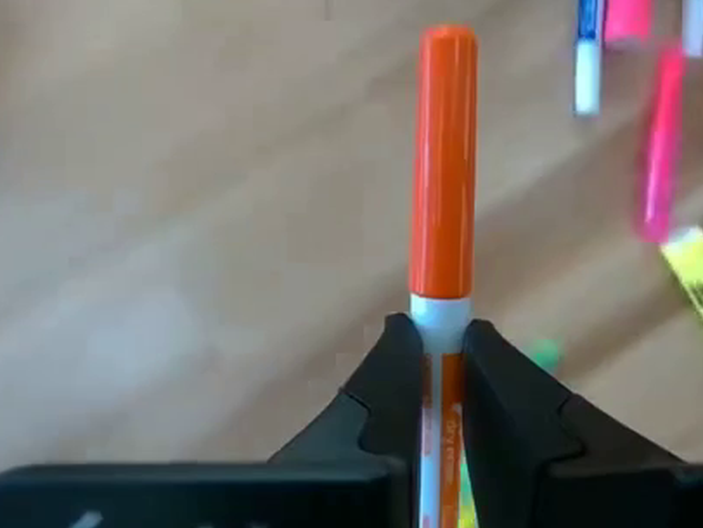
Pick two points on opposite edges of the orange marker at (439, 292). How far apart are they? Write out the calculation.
Real size: about 1.0 cm
Endpoints: (411, 292), (470, 294)
Size in the image = sqrt((470 - 411)^2 + (294 - 292)^2) = 59 px
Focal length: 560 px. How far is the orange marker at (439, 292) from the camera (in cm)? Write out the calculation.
Depth = focal length * real size / size in the image = 560 * 1.0 / 59 = 9.5 cm
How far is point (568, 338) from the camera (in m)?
0.248
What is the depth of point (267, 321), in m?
0.233
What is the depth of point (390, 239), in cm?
23.7
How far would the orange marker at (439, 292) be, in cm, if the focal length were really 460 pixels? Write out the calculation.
Depth = focal length * real size / size in the image = 460 * 1.0 / 59 = 7.8 cm
